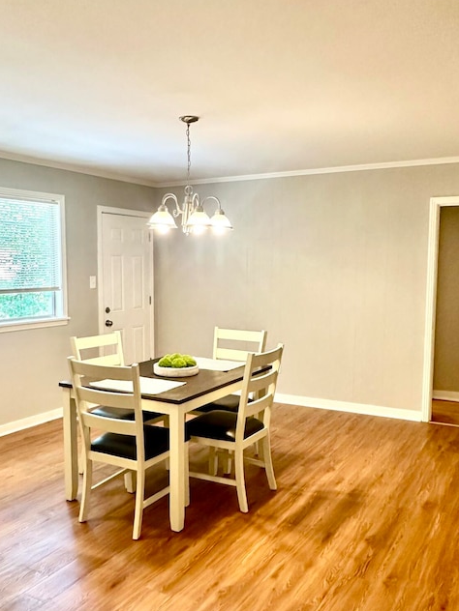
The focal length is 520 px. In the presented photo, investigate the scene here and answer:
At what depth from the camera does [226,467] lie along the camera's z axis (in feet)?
12.3

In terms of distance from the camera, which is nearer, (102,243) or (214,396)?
(214,396)

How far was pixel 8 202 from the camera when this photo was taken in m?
4.57

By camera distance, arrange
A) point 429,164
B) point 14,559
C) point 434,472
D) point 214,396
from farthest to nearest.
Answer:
point 429,164
point 434,472
point 214,396
point 14,559

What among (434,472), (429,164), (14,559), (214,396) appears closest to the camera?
(14,559)

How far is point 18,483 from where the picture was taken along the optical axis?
3506 mm

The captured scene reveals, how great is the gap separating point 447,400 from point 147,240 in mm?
3919

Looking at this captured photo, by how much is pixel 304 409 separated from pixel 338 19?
4.01 m

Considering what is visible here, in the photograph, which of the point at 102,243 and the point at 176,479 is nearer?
the point at 176,479

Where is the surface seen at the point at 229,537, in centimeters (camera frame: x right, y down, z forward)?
(0, 128, 283)

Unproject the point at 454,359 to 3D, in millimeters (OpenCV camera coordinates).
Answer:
(2519, 605, 5827)

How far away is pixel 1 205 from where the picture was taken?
4.51m

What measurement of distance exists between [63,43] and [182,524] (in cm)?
247

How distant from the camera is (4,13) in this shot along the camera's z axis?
198 cm

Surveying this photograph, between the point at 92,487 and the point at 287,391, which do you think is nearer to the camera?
the point at 92,487

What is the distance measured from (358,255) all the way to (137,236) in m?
2.52

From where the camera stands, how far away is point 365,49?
7.54 ft

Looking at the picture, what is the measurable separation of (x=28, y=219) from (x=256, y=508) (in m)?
3.25

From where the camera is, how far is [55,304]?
5083 millimetres

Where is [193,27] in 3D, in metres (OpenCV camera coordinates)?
(-0.14, -1.09, 2.09)

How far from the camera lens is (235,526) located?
116 inches

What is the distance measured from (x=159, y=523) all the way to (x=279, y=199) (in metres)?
3.63

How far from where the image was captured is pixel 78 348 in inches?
143
